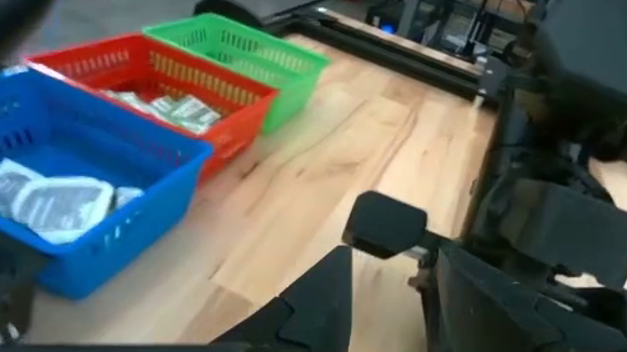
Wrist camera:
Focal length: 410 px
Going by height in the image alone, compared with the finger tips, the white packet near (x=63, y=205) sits higher.
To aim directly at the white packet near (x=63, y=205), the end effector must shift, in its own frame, down.
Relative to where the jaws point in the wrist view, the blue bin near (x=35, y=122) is 0.7 cm up.
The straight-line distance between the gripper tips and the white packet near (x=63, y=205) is 23.7 cm.
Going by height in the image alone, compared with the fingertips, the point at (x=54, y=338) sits lower.
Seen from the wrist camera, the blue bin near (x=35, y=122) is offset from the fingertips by 24.5 cm to the left.
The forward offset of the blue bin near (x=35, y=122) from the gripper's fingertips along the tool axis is 19.1 cm.
